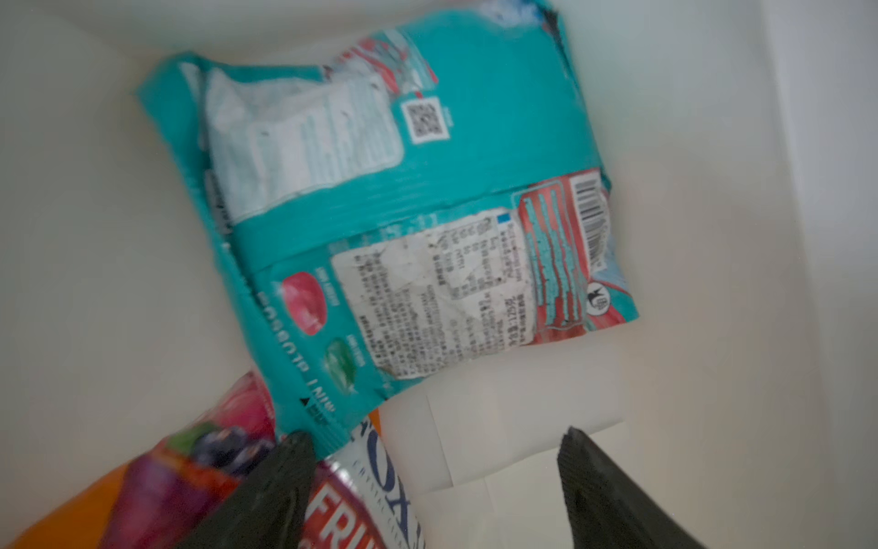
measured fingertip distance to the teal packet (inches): 2.9
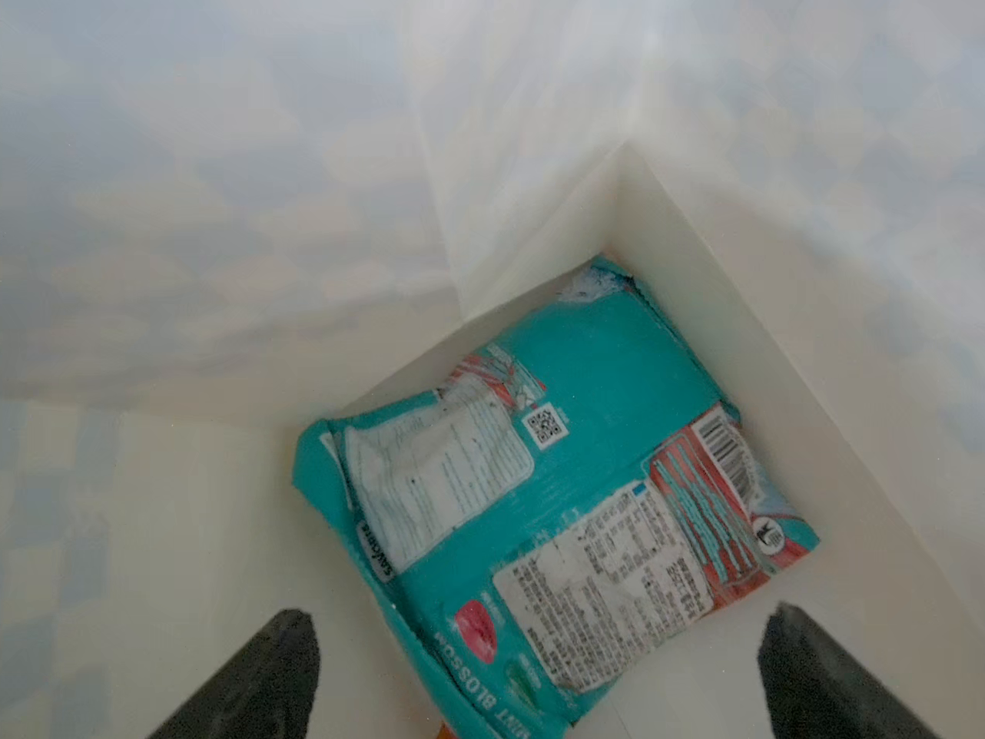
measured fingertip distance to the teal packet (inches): 4.0
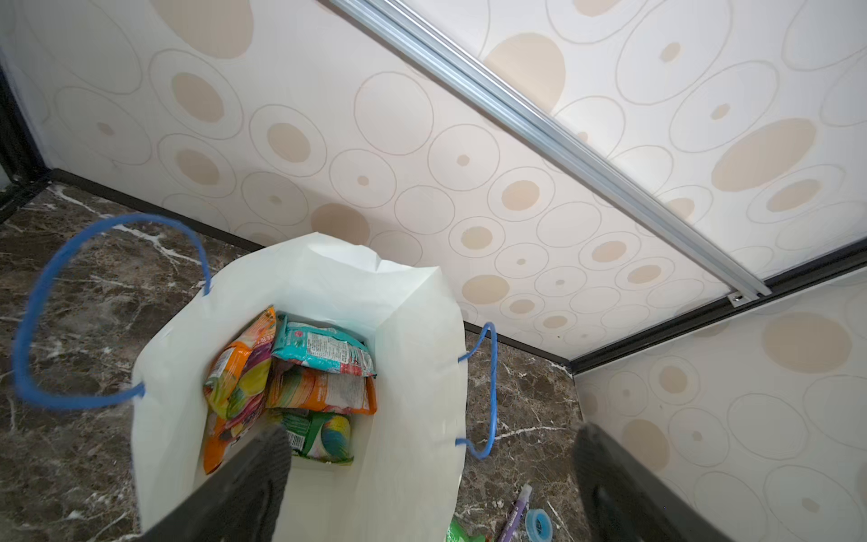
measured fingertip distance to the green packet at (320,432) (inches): 15.2
